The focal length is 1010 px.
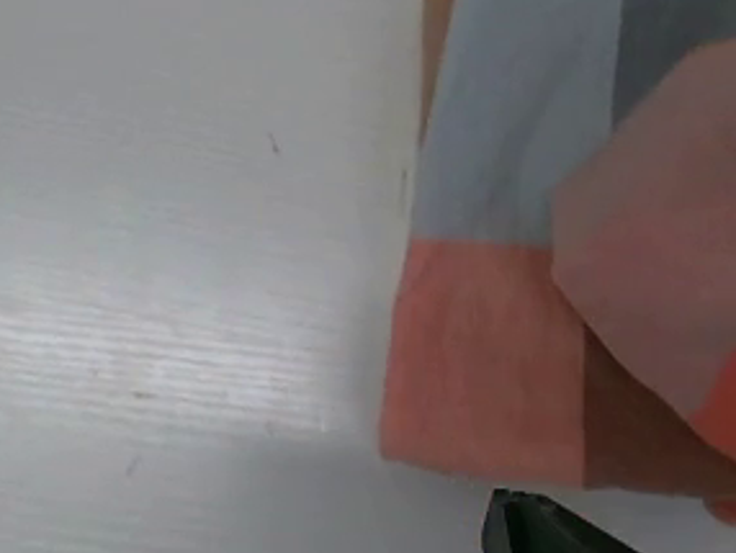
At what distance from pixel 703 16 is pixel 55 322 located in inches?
9.16

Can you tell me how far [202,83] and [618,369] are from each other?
0.545ft

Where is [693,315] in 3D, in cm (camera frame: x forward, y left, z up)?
(27.5, -8.5, -1.1)

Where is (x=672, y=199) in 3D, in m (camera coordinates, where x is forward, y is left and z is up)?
(0.279, -0.079, 0.019)

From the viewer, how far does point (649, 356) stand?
0.921 feet

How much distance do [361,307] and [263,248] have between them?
0.127 ft

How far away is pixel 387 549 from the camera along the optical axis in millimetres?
332

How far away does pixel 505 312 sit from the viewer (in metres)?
0.32

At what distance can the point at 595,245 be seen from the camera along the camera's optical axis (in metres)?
0.28

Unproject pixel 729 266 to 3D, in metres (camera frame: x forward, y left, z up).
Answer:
(0.273, -0.092, 0.002)

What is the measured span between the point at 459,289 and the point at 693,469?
8.8cm

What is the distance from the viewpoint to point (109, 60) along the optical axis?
1.150ft

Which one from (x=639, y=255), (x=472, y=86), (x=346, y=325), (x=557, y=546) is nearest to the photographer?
(x=557, y=546)

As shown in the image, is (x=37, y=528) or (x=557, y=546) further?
(x=37, y=528)

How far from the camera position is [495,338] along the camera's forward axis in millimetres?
324

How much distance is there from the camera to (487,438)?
32.1cm

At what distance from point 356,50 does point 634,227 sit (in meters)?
0.12

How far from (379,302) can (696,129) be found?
0.11 metres

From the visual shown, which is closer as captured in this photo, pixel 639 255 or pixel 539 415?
pixel 639 255

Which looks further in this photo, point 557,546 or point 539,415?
point 539,415

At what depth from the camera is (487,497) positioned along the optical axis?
1.093 ft

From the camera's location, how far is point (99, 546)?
334 mm

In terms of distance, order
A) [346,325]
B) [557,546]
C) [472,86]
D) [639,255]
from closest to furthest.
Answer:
1. [557,546]
2. [639,255]
3. [472,86]
4. [346,325]
